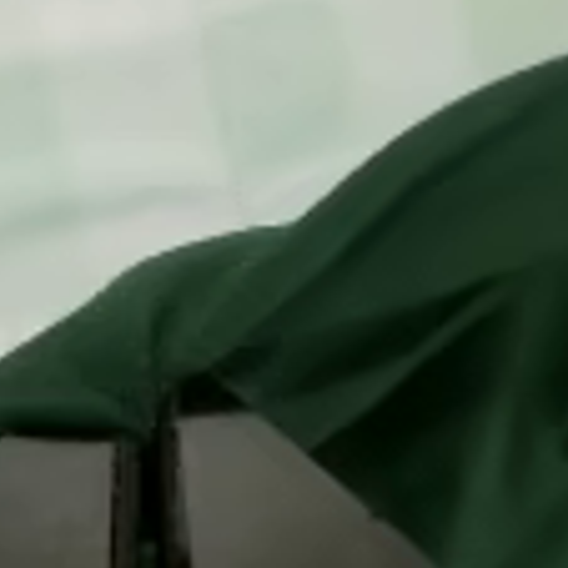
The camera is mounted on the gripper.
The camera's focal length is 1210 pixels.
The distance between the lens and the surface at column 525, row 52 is 33.2 cm.
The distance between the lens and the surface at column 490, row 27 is 32.6 cm.
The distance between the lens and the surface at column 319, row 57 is 29.9 cm.
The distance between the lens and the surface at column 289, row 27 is 29.5 cm.
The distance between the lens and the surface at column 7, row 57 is 26.0 cm.
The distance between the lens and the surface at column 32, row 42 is 26.2 cm.
